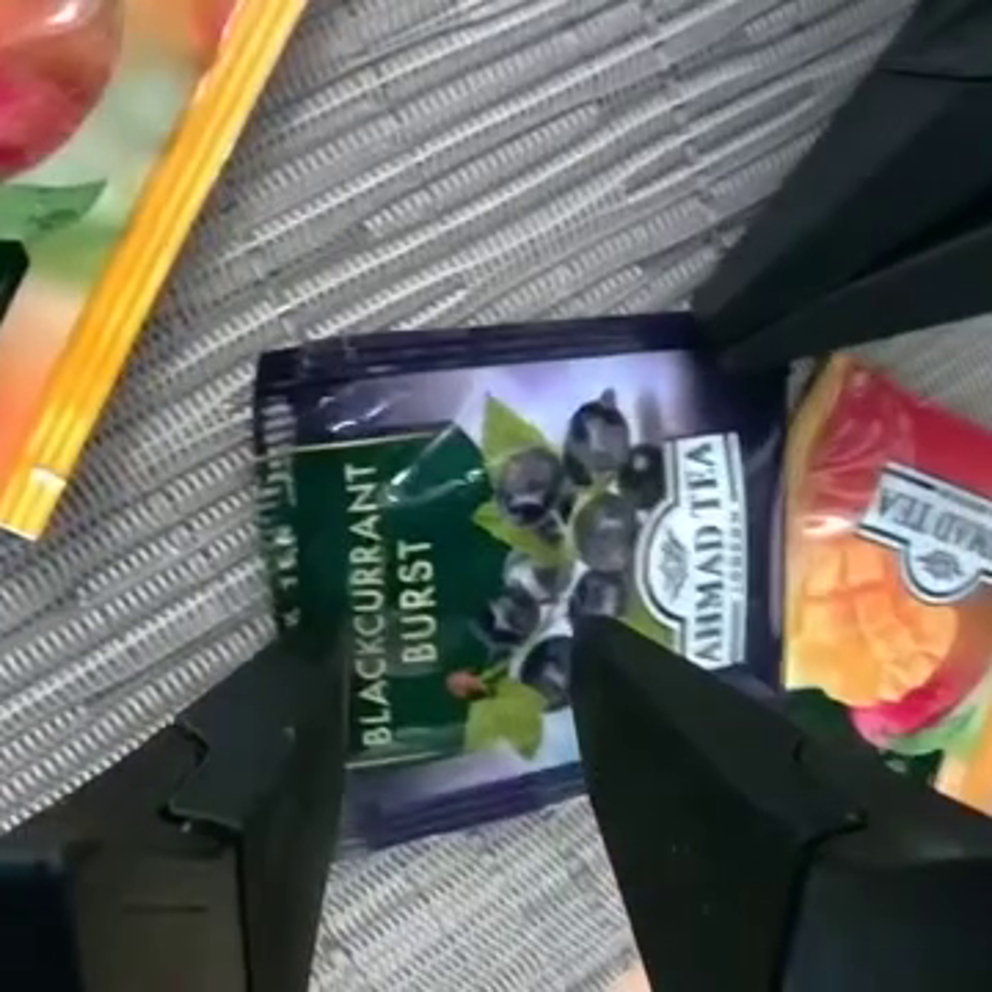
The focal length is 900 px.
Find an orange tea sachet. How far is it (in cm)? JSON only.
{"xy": [946, 533], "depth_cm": 14.0}
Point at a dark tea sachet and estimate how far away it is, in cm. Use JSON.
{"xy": [516, 469], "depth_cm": 11.2}
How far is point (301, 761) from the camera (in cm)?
7.4
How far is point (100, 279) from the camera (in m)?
0.087
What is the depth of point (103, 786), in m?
0.063
